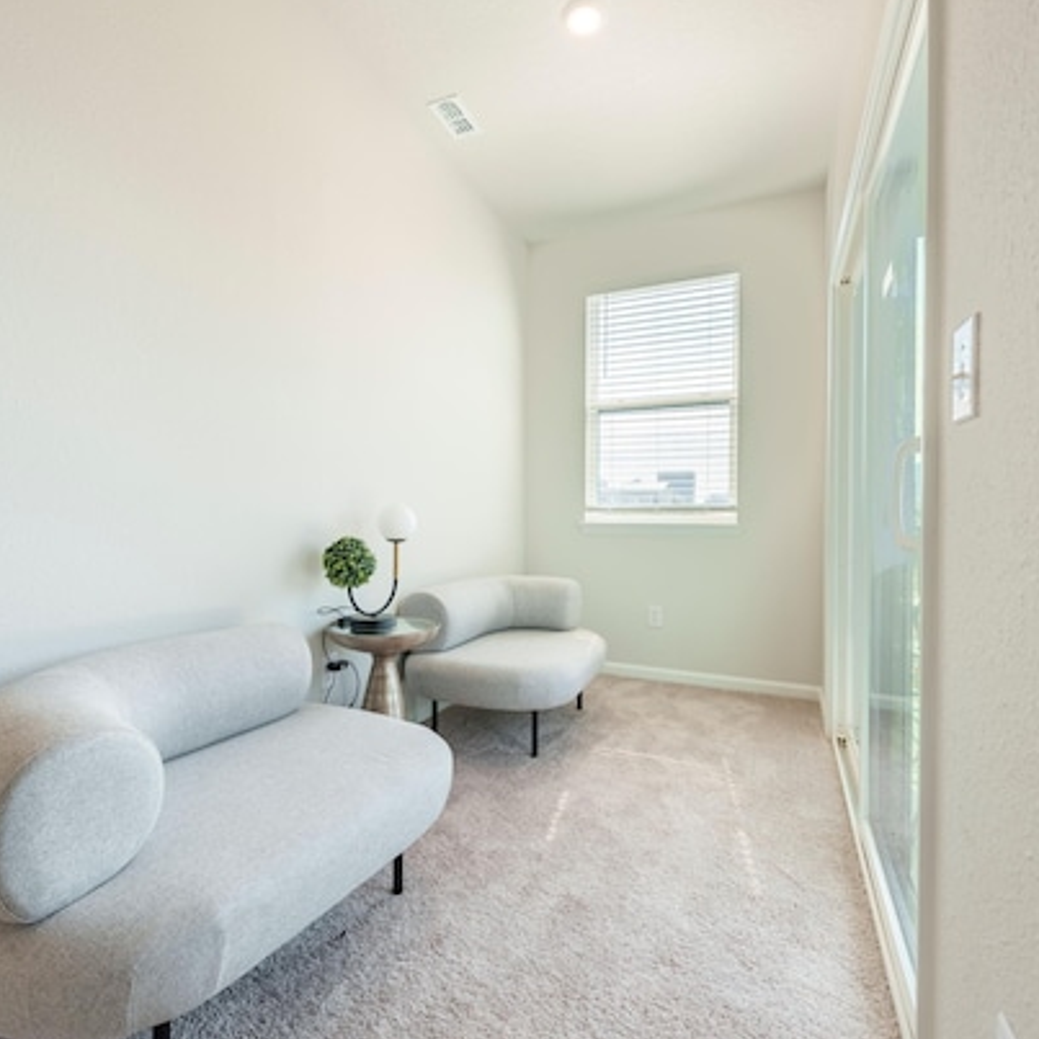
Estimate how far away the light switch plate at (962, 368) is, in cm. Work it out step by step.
Edges: (964, 318), (962, 422)
Real span ≈ 14.4 cm
Span in pixels = √((964 − 962)² + (422 − 318)²) = 104 px
Focal length ≈ 590 px
Depth = focal length × real span ÷ span in pixels = 590 × 14.4 ÷ 104 = 81.7 cm
